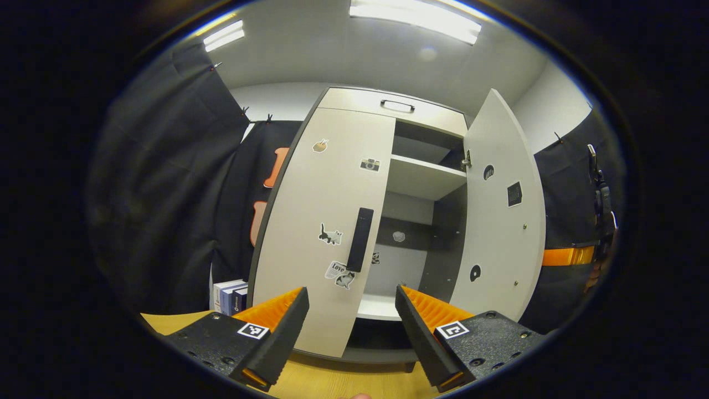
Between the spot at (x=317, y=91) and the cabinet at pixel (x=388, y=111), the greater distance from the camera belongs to the spot at (x=317, y=91).
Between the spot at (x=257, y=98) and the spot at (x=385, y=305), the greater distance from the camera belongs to the spot at (x=257, y=98).
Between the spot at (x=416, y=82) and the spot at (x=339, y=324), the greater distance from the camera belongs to the spot at (x=416, y=82).
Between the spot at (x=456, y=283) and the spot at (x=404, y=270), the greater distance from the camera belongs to the spot at (x=404, y=270).
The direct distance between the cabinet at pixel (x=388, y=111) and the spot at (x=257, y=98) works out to 2.194 metres.
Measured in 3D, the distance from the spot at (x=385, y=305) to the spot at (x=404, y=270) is 0.235 metres.
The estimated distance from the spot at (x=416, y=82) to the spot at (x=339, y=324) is 2.410 metres.
